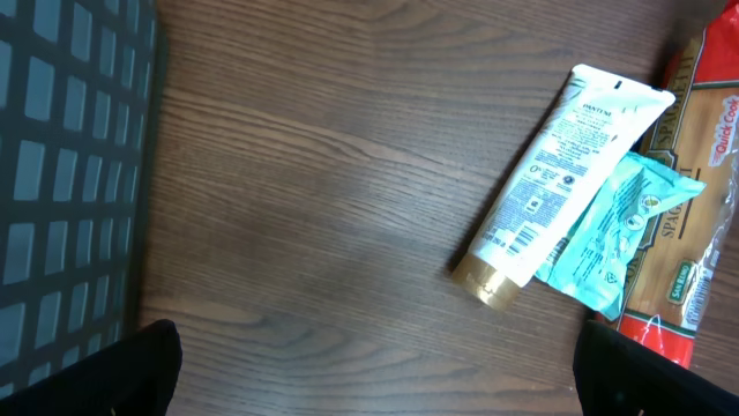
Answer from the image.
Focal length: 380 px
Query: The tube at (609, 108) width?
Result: 6.1 cm
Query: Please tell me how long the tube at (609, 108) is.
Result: 20.9 cm
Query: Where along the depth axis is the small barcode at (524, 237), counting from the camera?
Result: 27.1 cm
